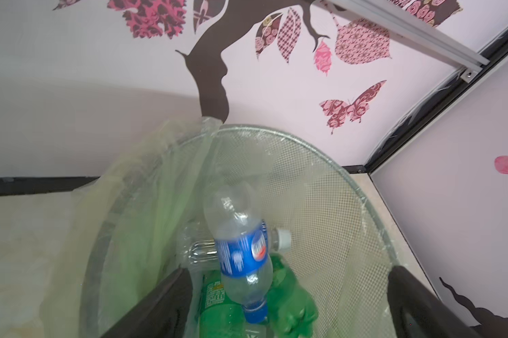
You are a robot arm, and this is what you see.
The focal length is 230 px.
In the wrist camera image, does the bin seen at (328, 205) need to be moved right or left to be at the blue label seen at (243, 250)? Return JSON.
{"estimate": "left"}
Would the gripper's fingertips stop short of the blue label seen at (243, 250) on a forward move of 0.2 m? Return JSON.
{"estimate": false}
